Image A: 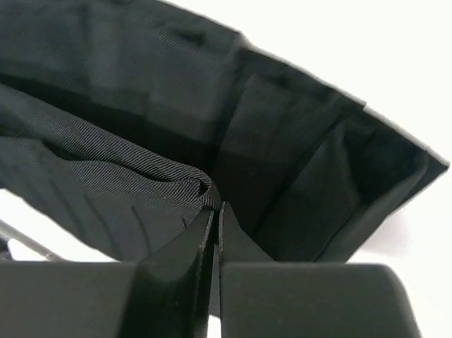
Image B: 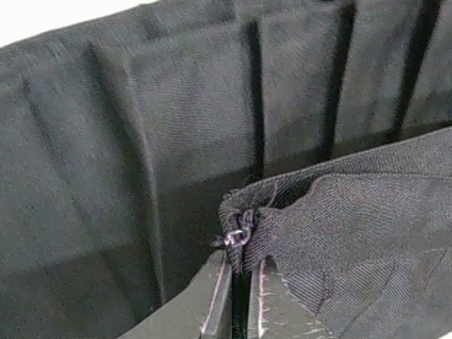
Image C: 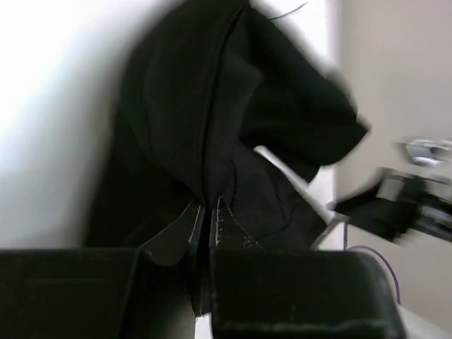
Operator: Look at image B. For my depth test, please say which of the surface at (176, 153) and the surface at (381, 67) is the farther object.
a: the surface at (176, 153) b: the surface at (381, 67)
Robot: b
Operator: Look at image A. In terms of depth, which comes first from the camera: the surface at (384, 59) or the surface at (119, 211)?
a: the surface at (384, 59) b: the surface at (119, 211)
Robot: a
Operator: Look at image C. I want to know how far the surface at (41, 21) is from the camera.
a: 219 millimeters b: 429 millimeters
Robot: a
